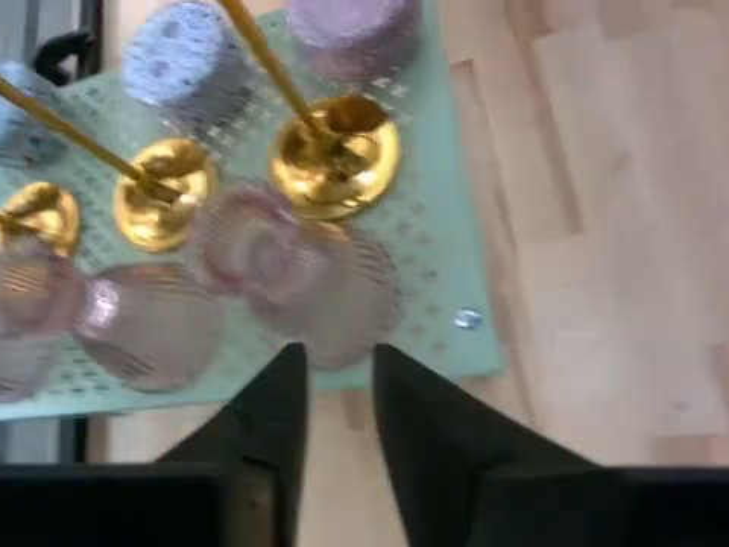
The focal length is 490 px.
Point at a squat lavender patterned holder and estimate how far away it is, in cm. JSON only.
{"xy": [357, 35], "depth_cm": 20.7}
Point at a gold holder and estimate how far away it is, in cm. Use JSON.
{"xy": [333, 154], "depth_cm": 23.5}
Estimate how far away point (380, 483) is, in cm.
34.8
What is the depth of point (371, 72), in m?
0.230
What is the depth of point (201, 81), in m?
0.236
